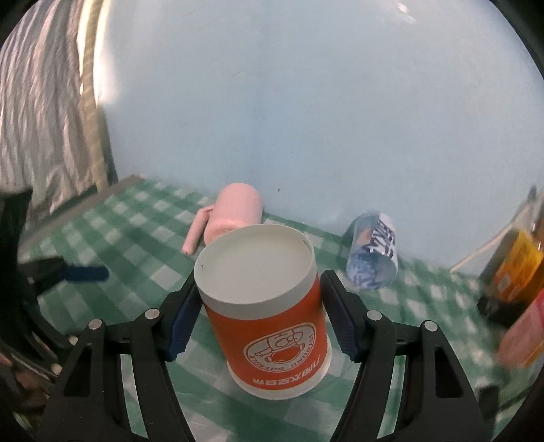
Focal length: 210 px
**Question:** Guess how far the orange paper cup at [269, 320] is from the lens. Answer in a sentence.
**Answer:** It's roughly 7.7 cm from the lens.

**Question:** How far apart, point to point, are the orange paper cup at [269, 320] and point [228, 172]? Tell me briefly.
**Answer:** Roughly 34.2 cm in a straight line.

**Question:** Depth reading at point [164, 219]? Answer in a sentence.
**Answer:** That's 34.3 cm.

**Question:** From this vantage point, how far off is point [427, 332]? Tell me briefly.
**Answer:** Depth: 5.5 cm.

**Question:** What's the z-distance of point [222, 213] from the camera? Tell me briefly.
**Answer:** 25.4 cm from the camera.

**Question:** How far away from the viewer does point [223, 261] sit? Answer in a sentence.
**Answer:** Its depth is about 9.4 cm.

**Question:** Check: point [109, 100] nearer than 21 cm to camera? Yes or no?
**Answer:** No.

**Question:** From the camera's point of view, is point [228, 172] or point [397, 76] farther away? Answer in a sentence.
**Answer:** I'd go with point [228, 172].

